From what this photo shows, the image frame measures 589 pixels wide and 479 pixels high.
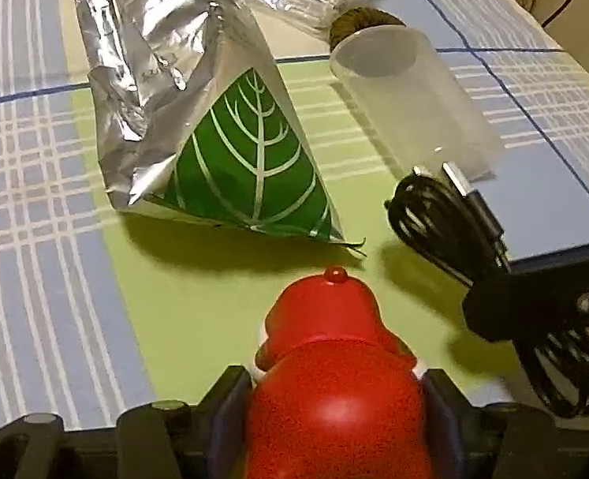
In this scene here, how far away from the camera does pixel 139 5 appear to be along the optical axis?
0.220 metres

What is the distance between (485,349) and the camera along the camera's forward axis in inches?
7.99

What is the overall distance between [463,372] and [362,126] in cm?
11.9

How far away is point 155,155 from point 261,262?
0.054 m

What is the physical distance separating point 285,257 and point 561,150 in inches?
6.80

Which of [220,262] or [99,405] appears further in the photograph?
[220,262]

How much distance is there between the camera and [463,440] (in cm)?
10.4

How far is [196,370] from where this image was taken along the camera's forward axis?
0.176 metres

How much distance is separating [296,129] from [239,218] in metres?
0.047

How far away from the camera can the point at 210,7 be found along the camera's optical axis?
215 millimetres

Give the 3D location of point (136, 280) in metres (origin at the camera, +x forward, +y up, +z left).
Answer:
(0.189, -0.013, 0.052)

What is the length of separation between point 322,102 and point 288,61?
0.101 ft

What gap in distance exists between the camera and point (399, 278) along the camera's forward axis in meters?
0.214

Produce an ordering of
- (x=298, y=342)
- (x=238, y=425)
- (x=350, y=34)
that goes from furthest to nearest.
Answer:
(x=350, y=34)
(x=298, y=342)
(x=238, y=425)

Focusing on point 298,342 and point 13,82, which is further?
point 13,82

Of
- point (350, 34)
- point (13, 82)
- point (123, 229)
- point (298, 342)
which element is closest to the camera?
point (298, 342)

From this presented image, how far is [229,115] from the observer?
189 mm

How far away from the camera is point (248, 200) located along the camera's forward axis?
18.8cm

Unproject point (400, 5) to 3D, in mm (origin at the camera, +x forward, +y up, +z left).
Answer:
(335, 143, -63)

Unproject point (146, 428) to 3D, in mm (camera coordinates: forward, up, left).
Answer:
(98, -33, 27)

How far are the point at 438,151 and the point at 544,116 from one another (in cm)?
9.2

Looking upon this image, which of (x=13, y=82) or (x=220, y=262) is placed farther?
(x=13, y=82)

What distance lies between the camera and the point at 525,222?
9.72 inches
